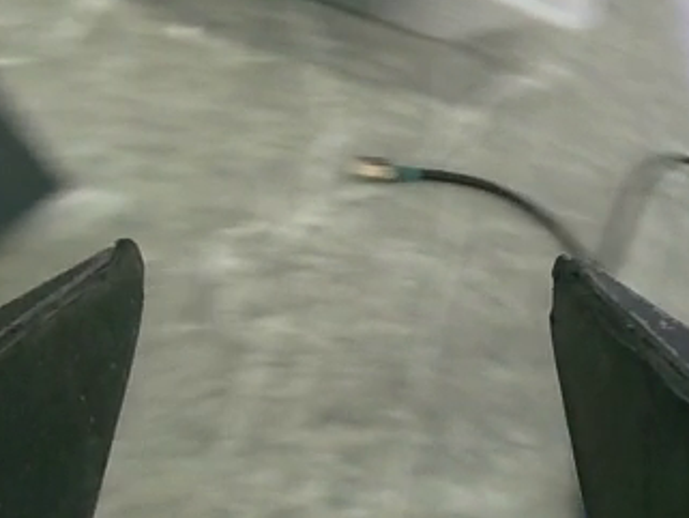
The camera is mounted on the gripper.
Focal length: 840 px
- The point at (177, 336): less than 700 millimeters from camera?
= yes
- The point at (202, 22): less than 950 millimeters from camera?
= yes
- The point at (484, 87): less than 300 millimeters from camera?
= no
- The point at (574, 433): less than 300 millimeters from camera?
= yes
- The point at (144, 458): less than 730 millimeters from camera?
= yes
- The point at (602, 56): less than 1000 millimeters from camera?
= yes
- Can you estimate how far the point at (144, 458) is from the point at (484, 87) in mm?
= 376
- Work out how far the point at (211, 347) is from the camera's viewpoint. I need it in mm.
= 410
